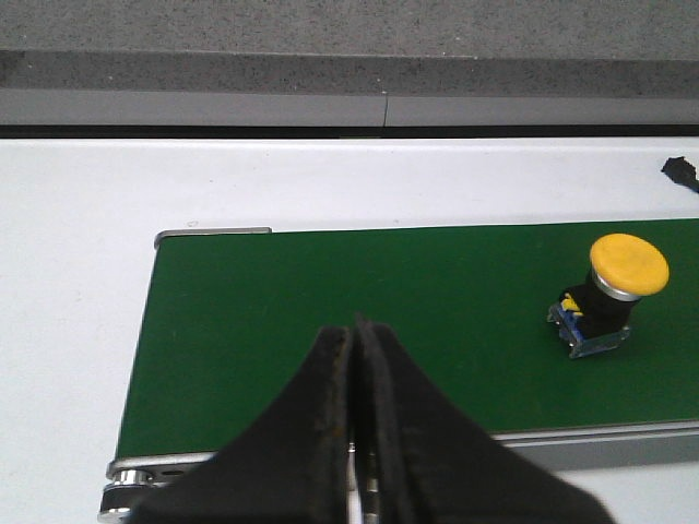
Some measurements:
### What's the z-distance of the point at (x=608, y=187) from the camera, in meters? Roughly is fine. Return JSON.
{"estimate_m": 0.52}

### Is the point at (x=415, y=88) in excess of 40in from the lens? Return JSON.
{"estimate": false}

